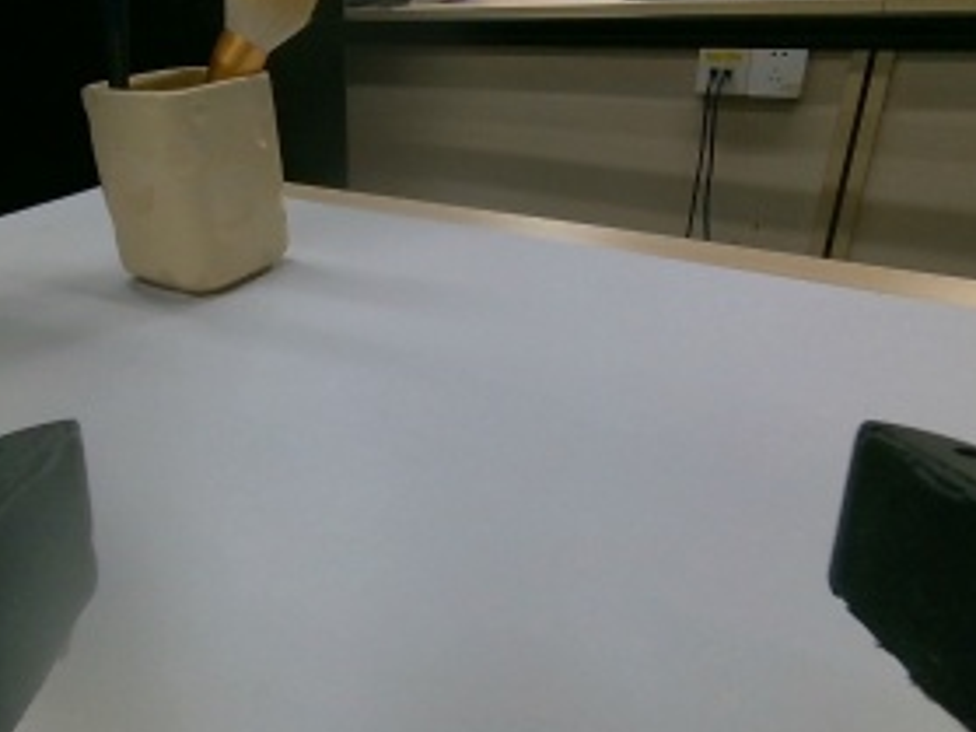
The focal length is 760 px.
Checking: how far is the cup seen at (187, 176) from my camera right now? (in centimetres) Answer: Depth: 38.5 cm.
How much is the width of the cup seen at (187, 176)? (in centimetres) Answer: Around 9.7 cm across.
